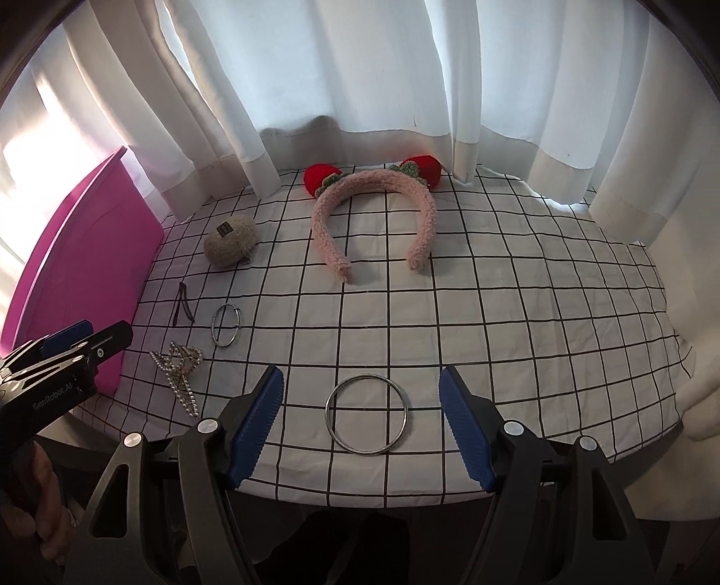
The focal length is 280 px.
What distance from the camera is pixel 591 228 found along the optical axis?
28.3 centimetres

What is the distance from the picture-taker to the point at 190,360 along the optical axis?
0.866 ft

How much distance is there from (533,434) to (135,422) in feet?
1.263

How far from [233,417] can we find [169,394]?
25.6 centimetres

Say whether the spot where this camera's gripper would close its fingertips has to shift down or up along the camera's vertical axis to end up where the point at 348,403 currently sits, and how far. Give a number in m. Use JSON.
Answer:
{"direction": "down", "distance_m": 0.048}

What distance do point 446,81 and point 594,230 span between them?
0.932 ft

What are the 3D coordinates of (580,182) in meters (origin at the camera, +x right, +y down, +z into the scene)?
(0.312, -0.177, 0.271)

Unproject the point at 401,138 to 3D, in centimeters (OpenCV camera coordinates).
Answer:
(5.2, -21.9, 31.3)

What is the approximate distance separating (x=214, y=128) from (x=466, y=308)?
1.317 ft

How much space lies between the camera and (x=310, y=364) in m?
0.252

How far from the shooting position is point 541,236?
28.4 centimetres

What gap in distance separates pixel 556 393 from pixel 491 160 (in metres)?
0.320

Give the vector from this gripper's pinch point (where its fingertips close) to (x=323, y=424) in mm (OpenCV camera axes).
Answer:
(-34, 66, 95)

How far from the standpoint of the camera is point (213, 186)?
382mm

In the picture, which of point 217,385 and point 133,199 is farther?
point 133,199

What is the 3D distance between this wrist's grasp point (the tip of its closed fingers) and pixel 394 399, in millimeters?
111

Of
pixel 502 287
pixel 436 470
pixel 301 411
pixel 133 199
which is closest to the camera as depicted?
pixel 436 470

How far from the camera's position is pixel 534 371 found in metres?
0.218

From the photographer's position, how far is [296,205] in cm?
35.7

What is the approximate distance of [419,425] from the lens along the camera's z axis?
0.214m

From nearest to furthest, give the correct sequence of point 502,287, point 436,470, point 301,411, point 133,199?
1. point 436,470
2. point 301,411
3. point 502,287
4. point 133,199

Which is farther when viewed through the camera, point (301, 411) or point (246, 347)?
point (246, 347)

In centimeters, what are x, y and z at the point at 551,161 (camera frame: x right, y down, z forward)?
(25.3, -19.2, 26.7)

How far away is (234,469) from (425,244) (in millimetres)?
253

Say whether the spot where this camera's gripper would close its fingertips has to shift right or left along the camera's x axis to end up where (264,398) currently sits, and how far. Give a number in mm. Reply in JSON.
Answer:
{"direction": "left", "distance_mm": 36}

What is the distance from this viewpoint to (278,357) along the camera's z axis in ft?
0.850
